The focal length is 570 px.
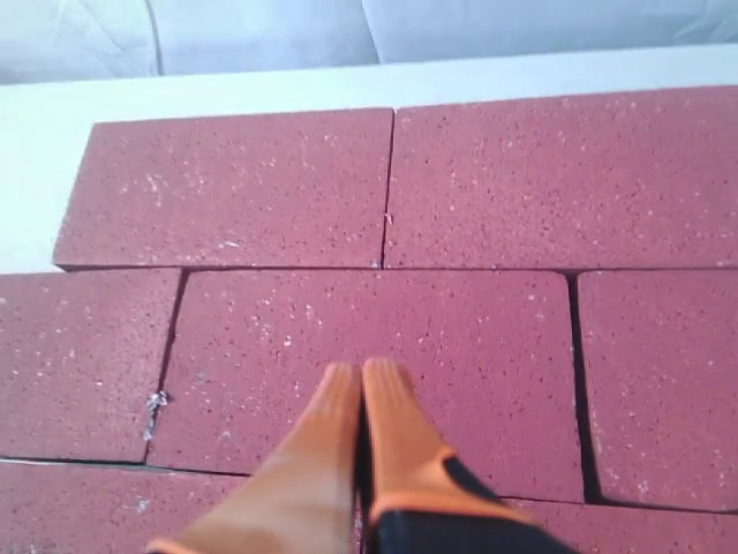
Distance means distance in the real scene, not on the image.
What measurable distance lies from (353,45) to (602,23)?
0.199m

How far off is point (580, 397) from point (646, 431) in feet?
0.107

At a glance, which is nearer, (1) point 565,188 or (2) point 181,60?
(1) point 565,188

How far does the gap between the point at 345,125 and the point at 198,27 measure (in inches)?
8.15

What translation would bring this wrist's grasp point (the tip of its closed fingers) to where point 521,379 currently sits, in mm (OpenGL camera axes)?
(82, -35, -182)

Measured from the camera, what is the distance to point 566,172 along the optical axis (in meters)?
0.342

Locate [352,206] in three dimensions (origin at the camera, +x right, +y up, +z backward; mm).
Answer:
(-10, 30, -366)

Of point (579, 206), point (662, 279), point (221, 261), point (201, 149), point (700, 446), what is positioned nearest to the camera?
point (700, 446)

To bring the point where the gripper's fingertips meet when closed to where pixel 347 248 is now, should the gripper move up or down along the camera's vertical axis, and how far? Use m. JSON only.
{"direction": "up", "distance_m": 0.035}

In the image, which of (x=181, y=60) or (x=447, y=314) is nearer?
(x=447, y=314)

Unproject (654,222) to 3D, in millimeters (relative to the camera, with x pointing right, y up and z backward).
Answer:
(159, 17, -318)

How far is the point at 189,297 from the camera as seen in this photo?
368 millimetres

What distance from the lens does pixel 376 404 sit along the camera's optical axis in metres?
0.095

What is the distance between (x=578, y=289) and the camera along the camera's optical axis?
12.39 inches

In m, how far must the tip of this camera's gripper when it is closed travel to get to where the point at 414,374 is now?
0.200

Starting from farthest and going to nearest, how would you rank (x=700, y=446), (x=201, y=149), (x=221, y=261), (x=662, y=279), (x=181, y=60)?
(x=181, y=60)
(x=201, y=149)
(x=221, y=261)
(x=662, y=279)
(x=700, y=446)

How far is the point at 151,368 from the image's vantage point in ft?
1.158

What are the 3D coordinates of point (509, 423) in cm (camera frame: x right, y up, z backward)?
(7.3, -8.8, -29.5)

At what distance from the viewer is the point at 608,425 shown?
0.931 feet

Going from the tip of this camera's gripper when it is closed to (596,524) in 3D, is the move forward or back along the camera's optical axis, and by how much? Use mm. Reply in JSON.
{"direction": "forward", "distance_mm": 148}

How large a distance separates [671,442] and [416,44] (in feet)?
1.159

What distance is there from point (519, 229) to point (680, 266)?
0.085 metres

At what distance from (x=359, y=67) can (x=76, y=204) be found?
0.247m

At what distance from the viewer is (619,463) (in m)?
0.276

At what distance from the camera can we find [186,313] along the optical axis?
363 millimetres

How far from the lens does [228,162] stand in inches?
15.87

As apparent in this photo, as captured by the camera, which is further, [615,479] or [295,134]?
[295,134]
